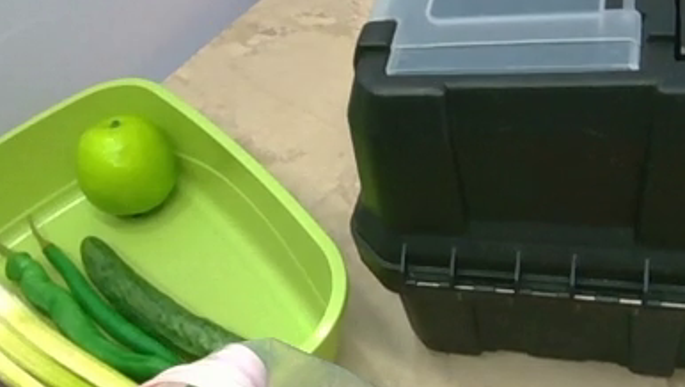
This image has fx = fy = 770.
Say the depth of the point at 465,313. Use centimeters. Digits only. -> 42.9
What distance is the lime-green tray @ 249,242 from the camera at in centimeters? Digits only. -> 57.3
If I'm looking through this camera, how far away is the green apple @ 126,165 in centimeters? Digits only. -> 58.6
Report the depth value at the point at 584,316. Use centimeters. Digits only. -> 40.6
Please report the distance between the lens and the point at 43,382. Use centimeters. Digits only. -> 49.3
What's the distance to the point at 226,27 from the camera position in centimeters? Digits only. -> 83.0
